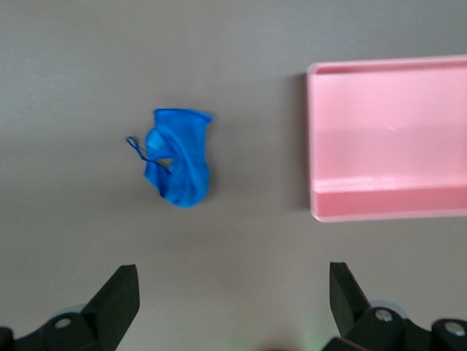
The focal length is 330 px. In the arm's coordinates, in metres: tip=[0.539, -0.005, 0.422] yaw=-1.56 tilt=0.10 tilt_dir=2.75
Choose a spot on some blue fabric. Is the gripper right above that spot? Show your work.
Blue fabric: pixel (176, 137)
Where the gripper would land: (256, 135)
Offset right in the picture: about -0.138 m
Offset up in the picture: about 0.000 m
Picture right, in the arm's axes = (cos(yaw), sin(yaw)) = (cos(-1.56), sin(-1.56)) = (0.011, -1.000)
Picture up, in the arm's axes = (-sin(yaw), cos(yaw)) = (1.000, 0.011)
Move = offset right * picture right + offset up * picture up = -0.138 * (0.011, -1.000) + 0.000 * (1.000, 0.011) = (-0.002, 0.138) m
Goal = tip + move = (0.539, -0.005) + (-0.002, 0.138) = (0.537, 0.133) m
Length of the move = sqrt((-0.002)^2 + 0.138^2) = 0.138 m
Lined up (within 0.02 m)? 0.138 >= 0.02, so no
